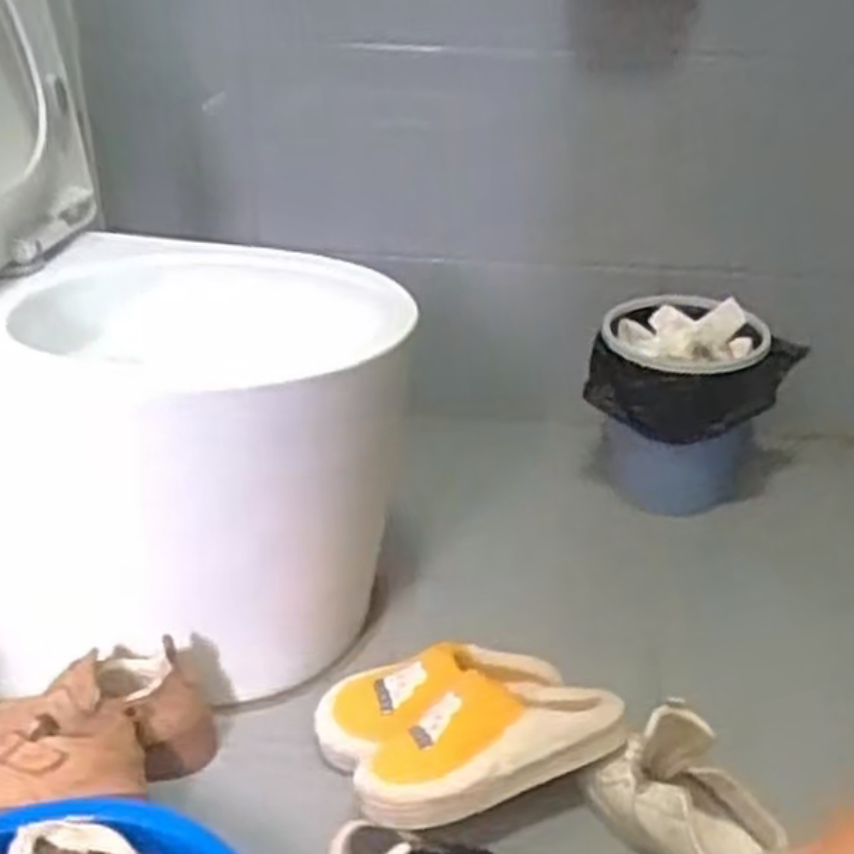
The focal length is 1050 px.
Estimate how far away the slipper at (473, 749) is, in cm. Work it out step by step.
Edges: (362, 813), (620, 697)
Real size across the view ≈ 25.9 cm
Apparent size = √((620 - 362)² + (813 - 697)²) = 283 px
Depth = focal length × real size / apparent size = 1050 × 25.9 / 283 = 96.1 cm
